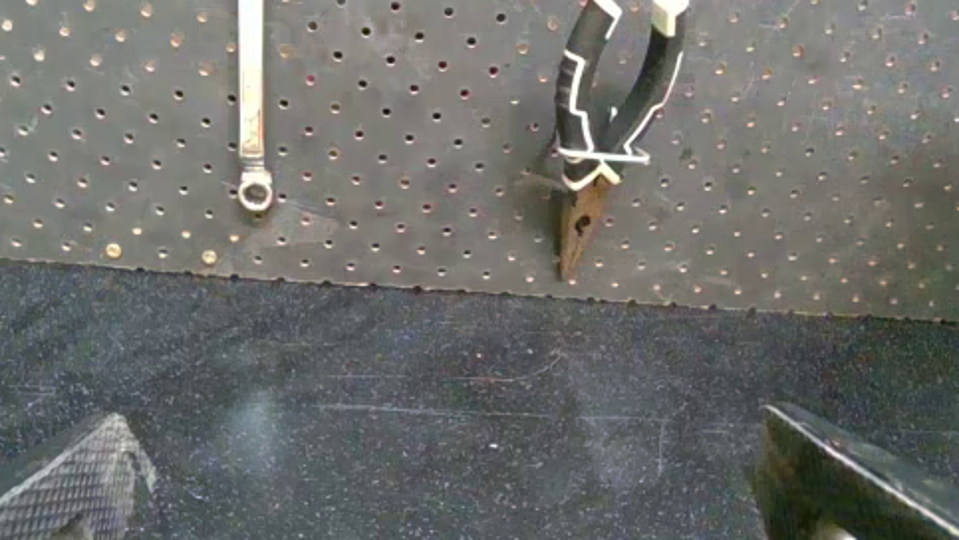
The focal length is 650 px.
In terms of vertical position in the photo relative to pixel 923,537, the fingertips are further up.
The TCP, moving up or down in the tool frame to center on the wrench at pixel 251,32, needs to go 14 millimetres up.
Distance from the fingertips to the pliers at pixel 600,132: 266 millimetres.
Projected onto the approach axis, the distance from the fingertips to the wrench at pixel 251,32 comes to 235 millimetres.
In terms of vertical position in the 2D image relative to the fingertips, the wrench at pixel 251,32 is further up.
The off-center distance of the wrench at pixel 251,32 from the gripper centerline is 99 millimetres left.
